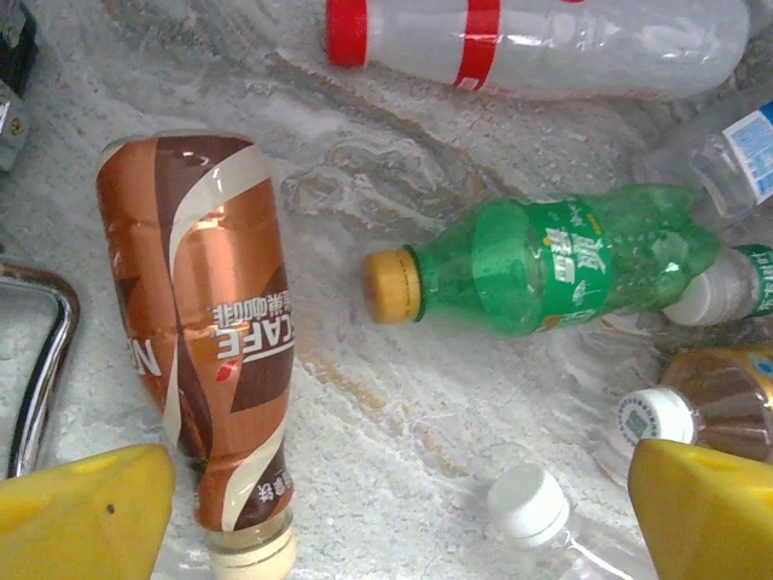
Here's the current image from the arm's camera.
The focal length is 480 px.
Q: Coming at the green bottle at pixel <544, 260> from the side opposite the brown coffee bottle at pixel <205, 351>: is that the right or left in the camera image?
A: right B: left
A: A
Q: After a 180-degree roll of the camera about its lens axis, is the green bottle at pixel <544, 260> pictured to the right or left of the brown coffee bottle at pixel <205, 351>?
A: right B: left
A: B
